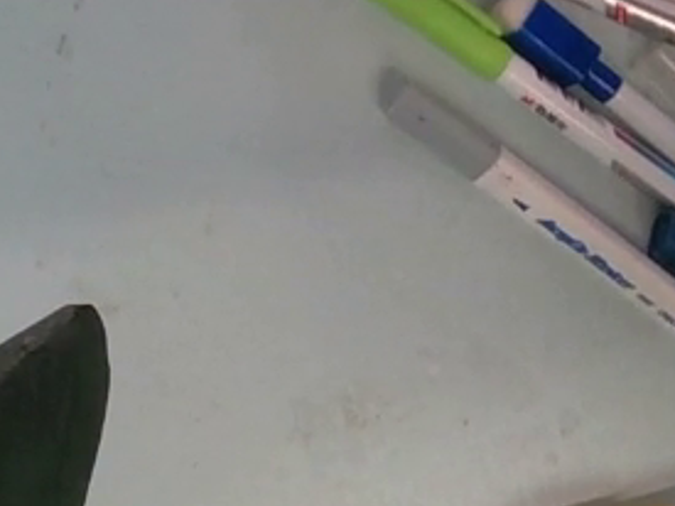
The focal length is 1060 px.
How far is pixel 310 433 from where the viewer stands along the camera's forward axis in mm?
268

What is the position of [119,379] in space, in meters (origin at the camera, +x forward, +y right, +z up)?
(0.257, -0.051, -0.030)

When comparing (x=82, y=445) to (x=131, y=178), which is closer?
(x=82, y=445)

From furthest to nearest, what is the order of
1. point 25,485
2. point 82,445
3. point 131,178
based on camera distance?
1. point 131,178
2. point 82,445
3. point 25,485

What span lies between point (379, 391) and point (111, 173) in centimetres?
8.6

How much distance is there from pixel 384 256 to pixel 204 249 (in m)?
0.05

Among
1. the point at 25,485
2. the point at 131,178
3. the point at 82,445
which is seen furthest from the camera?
the point at 131,178

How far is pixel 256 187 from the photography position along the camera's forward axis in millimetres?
266

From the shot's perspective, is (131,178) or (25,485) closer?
(25,485)

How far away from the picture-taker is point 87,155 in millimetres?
256

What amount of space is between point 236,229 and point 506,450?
0.304ft

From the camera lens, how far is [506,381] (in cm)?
28.2

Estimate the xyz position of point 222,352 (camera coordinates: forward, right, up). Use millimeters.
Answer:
(263, -28, -24)

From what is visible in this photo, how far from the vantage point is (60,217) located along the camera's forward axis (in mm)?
254

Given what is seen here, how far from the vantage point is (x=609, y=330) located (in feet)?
0.95

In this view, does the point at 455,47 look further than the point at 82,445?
Yes

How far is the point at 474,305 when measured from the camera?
28.0 centimetres

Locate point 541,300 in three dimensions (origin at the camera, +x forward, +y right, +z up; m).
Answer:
(0.285, 0.056, -0.013)

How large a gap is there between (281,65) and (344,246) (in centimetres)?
4.9

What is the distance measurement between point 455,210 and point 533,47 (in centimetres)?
4.8

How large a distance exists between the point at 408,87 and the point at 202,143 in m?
0.06

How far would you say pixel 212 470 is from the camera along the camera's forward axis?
26.2 centimetres

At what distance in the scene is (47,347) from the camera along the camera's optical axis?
0.13m
